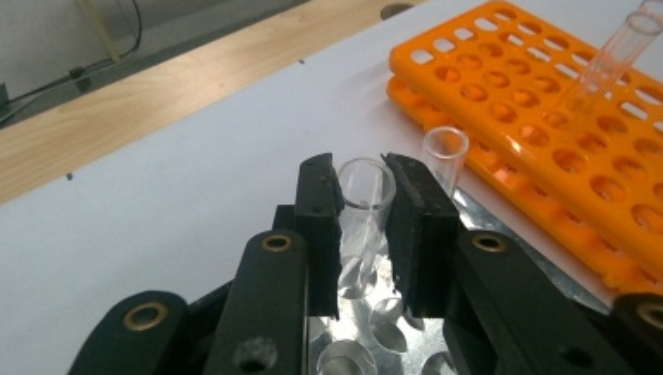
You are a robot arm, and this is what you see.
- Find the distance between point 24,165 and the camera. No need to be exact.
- 0.28 metres
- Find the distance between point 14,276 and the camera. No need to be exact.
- 0.21 metres
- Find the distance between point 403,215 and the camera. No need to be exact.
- 0.09 metres
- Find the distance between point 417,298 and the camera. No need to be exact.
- 0.08 metres
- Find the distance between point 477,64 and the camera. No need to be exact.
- 0.26 metres
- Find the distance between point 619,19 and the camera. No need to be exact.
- 0.37 metres
